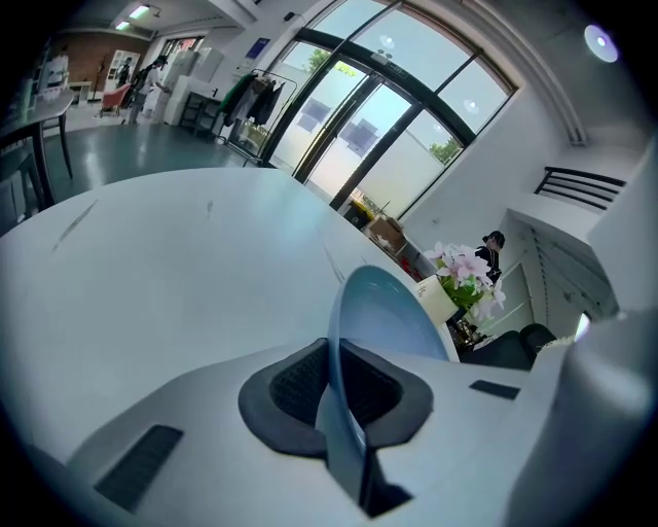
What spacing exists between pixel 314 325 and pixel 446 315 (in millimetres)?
349

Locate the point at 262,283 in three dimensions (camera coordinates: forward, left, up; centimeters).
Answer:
(14.1, 6.4, -2.0)

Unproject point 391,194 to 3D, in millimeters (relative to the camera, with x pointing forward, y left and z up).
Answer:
(2281, -988, 1105)

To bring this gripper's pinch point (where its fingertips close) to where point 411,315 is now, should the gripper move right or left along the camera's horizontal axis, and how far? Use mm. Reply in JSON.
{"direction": "right", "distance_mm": 96}

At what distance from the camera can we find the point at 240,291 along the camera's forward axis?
12.1 centimetres

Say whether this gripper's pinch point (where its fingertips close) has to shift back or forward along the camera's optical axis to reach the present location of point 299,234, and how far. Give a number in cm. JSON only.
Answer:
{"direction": "forward", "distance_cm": 13.0}

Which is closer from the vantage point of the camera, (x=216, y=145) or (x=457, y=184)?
(x=457, y=184)

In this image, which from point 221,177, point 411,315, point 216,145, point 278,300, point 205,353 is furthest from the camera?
point 216,145

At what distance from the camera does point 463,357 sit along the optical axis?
2.60 meters

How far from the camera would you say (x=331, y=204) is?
2552mm

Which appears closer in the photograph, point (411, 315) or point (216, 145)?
point (411, 315)

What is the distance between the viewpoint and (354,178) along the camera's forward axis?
227.2 centimetres

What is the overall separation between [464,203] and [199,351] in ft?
9.40

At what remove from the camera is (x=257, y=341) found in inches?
4.11

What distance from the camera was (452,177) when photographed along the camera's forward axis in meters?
1.71

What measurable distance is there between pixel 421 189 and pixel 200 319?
9.280 ft

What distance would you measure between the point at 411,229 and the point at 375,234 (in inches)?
26.51

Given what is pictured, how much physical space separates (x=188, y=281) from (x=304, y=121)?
2.98m

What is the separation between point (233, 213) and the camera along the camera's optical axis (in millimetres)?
176

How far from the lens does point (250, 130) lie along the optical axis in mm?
2141

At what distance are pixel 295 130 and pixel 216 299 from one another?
300.4 cm

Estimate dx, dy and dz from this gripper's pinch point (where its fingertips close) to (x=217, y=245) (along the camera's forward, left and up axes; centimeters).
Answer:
(2.4, 11.9, 7.0)

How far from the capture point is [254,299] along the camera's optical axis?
125 mm

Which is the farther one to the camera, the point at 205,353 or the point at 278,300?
the point at 278,300

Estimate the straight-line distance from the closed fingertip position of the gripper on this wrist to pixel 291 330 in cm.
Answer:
4.6

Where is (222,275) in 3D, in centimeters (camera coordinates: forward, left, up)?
(12.0, 9.3, -1.1)

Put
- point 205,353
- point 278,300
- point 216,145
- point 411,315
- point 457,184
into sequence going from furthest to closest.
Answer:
point 216,145, point 457,184, point 411,315, point 278,300, point 205,353
